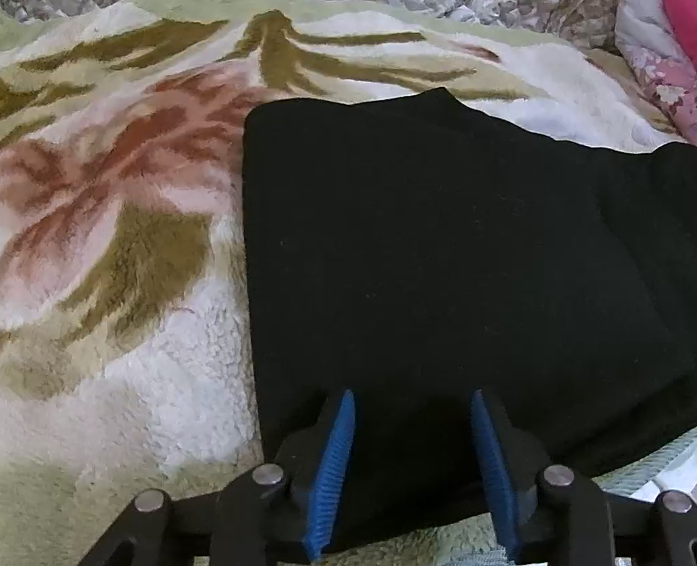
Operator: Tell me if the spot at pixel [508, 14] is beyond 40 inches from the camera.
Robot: Nope
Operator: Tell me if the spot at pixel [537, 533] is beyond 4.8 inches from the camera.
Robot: Nope
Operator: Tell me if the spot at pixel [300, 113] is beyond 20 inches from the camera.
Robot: Nope
